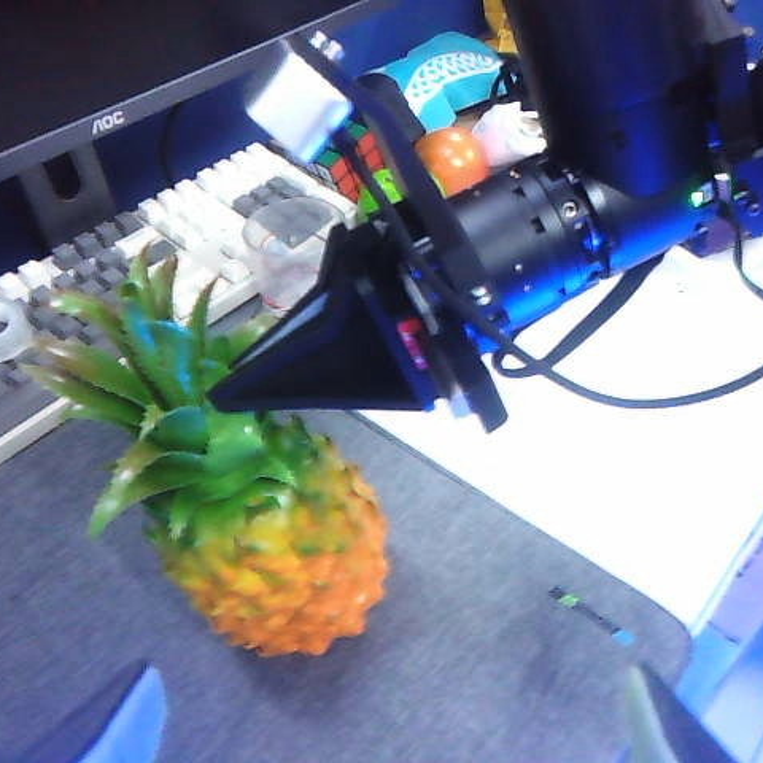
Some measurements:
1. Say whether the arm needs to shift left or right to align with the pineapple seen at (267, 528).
Left
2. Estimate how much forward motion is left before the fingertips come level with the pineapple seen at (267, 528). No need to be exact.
7 inches
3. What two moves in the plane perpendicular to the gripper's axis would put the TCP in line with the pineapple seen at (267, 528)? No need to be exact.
3 inches left; 5 inches down
